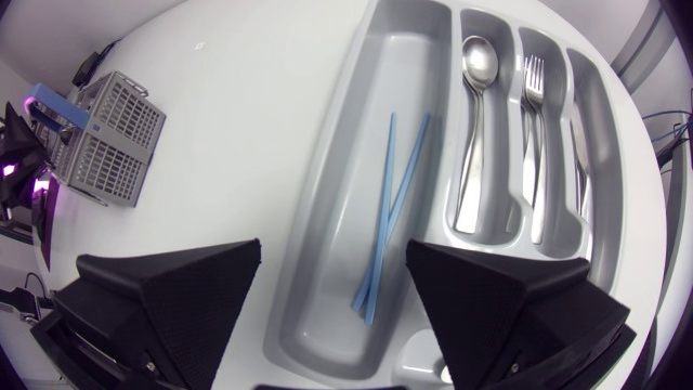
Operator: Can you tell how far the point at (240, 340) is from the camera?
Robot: The camera is 17.8 centimeters from the point at (240, 340).
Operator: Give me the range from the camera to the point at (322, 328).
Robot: About 17.0 centimeters from the camera.
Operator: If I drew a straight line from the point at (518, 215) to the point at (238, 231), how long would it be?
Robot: My estimate is 22.6 centimeters.
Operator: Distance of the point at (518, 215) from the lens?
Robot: Roughly 13.0 centimeters.
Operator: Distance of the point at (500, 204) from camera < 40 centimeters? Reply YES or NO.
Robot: YES
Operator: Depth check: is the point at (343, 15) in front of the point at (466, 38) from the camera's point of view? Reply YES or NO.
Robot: NO
